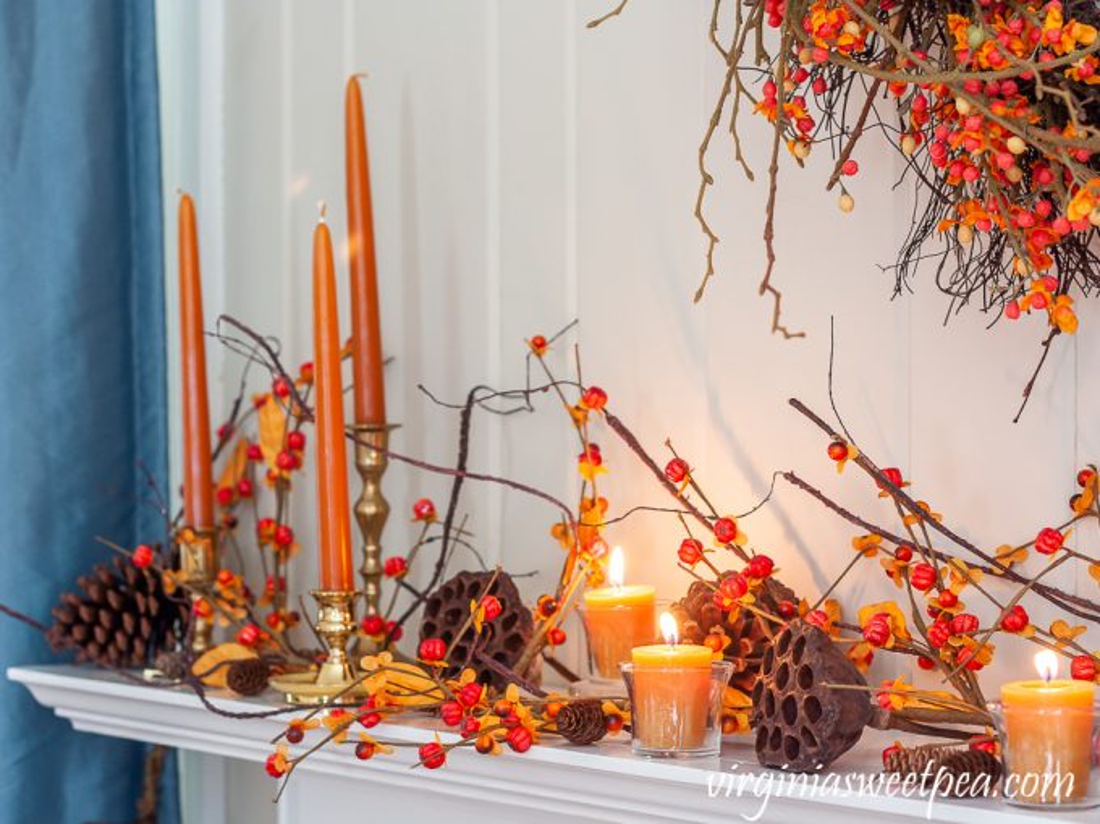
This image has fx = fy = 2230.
the glass votive holder at [676, 709] observed depth	1.3 m
depth reading for the yellow leaf at [272, 429]	1.7 m
